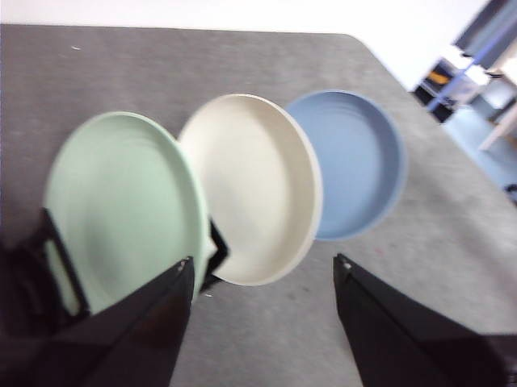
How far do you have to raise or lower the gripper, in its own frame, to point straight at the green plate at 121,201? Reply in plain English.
The gripper's vertical error to the green plate at 121,201, expressed in its own frame, is 5.7 centimeters down.

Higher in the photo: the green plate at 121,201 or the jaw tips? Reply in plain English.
In the photo, the green plate at 121,201 appears higher than the jaw tips.

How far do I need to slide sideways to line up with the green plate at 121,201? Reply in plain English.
Centering the tool tip on the green plate at 121,201 calls for a sideways translation of 13.6 centimeters left.

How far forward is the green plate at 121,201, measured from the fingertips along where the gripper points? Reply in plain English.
Along the gripper's pointing direction, the green plate at 121,201 lies ahead of the fingertips by 21.0 centimeters.

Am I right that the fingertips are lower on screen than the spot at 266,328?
No.

